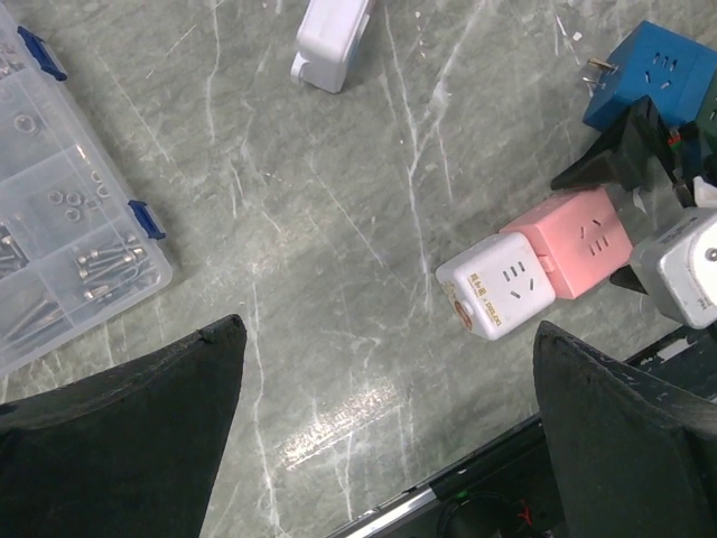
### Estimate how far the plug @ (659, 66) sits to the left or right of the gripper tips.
right by 174 mm

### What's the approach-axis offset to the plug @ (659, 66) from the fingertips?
around 235 mm

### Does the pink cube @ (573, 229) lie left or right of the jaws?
right

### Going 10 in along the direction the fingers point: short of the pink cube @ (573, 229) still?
no

